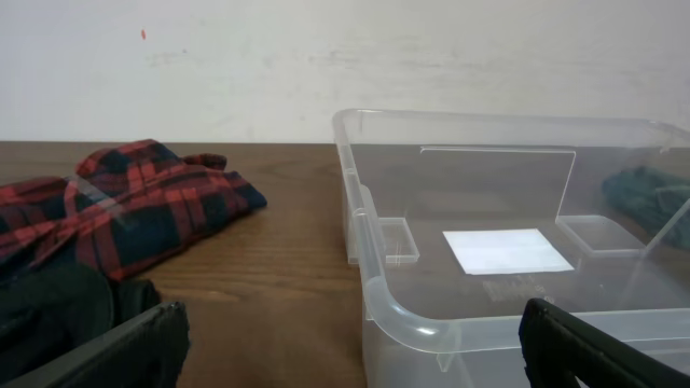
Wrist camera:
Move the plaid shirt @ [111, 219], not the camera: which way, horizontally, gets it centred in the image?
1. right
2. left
1
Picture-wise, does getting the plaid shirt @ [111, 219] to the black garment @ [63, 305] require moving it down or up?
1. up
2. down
2
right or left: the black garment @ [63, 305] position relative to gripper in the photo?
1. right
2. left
2
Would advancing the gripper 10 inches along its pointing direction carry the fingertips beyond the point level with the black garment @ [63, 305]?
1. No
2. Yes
2
